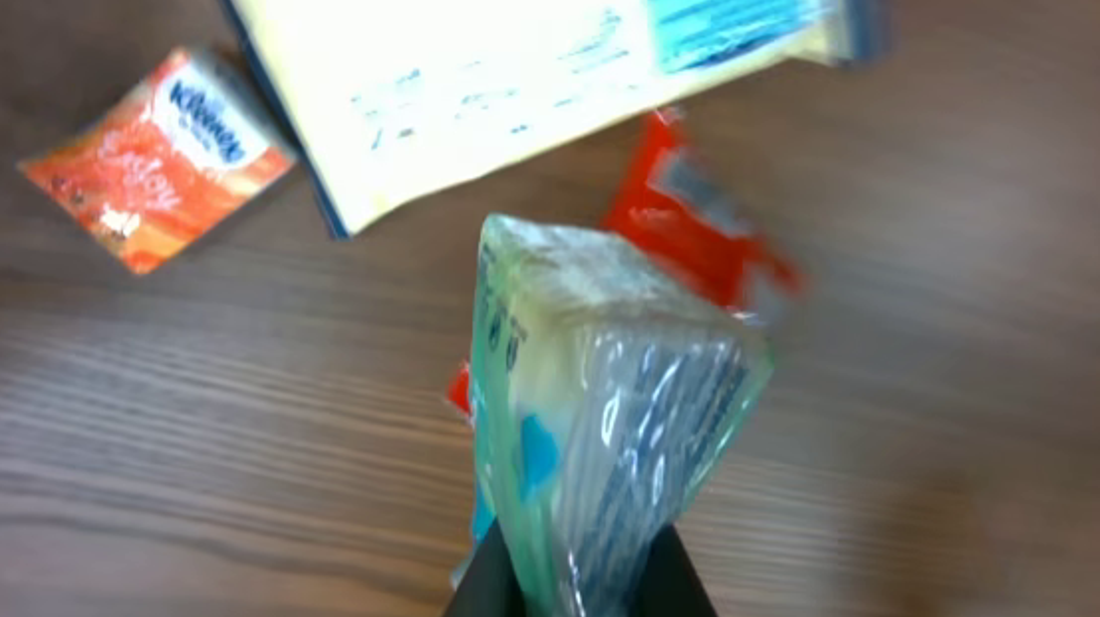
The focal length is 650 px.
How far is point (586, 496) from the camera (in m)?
0.074
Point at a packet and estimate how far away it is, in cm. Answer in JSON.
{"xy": [179, 155], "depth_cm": 22.8}
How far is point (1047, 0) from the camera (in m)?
0.284
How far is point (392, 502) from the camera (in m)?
0.341
